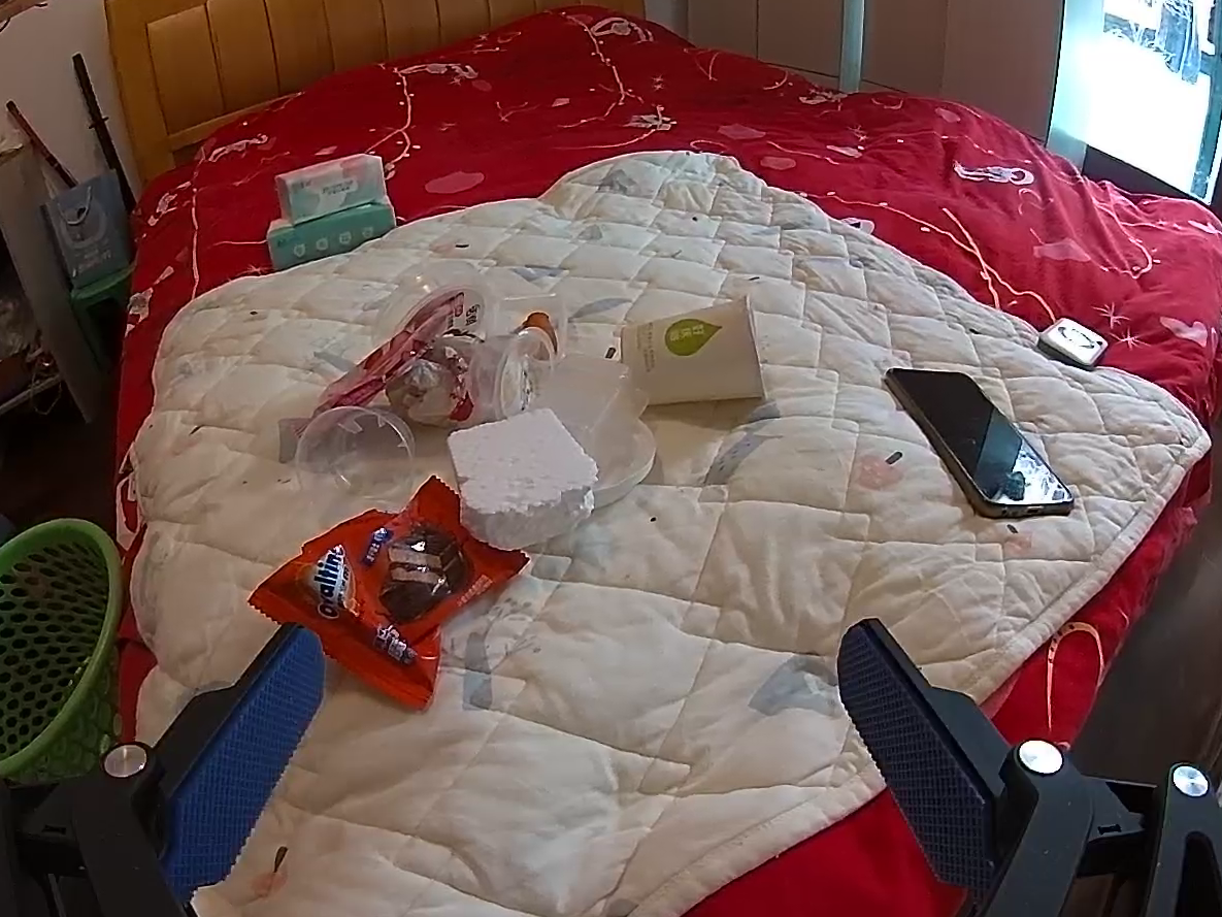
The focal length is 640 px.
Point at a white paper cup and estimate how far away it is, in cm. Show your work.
Position in the image: (697, 352)
Edges: (631, 371), (755, 347)
Size in the image = √((755 − 631)² + (371 − 347)²) = 126 px
True size ≈ 7.8 cm
Distance = focal length × true size ÷ size in the image = 640 × 7.8 ÷ 126 = 39.6 cm
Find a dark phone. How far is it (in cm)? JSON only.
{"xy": [981, 439], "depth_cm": 34.8}
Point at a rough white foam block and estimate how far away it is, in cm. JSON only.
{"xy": [522, 476], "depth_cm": 29.0}
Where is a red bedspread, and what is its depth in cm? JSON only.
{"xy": [682, 99], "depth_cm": 131.5}
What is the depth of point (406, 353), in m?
0.355
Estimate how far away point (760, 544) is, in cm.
30.2
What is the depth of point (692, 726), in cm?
24.0
